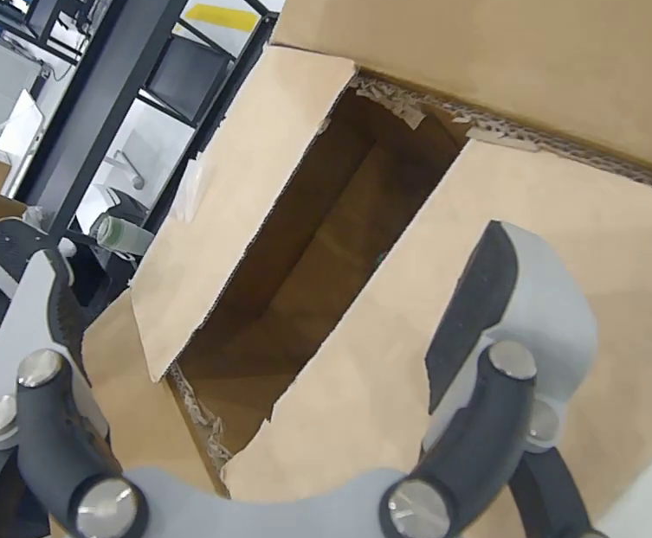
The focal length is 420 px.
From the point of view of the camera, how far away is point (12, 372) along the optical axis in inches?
3.04

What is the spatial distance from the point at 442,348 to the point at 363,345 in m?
0.109

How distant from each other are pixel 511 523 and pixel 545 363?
0.099 meters

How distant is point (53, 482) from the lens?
62mm

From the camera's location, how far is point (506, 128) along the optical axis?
179mm

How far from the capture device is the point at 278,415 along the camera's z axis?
0.221 m

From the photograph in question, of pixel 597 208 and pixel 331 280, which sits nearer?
pixel 597 208

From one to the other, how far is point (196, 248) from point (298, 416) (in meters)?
0.131

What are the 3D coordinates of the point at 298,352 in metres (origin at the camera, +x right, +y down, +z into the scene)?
(-0.030, 0.084, 0.408)

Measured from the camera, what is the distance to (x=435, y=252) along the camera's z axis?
0.191 meters

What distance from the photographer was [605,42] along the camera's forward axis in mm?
150

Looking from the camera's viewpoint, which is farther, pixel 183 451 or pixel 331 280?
pixel 331 280

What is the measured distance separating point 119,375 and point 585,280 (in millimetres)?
289

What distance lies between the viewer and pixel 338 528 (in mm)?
65

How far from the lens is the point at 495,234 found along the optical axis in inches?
3.70

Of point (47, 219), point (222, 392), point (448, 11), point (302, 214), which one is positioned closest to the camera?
point (448, 11)

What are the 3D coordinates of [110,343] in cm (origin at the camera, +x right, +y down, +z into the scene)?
(-17.0, 6.3, 32.4)

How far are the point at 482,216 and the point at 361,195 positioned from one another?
0.754ft

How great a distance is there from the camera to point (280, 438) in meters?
0.218

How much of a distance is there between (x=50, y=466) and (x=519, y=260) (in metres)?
0.085

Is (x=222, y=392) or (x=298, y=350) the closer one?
(x=222, y=392)

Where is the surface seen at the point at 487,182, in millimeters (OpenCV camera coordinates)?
(66, -33, 181)

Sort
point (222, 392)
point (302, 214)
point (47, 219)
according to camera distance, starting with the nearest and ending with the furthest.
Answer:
point (222, 392) → point (302, 214) → point (47, 219)
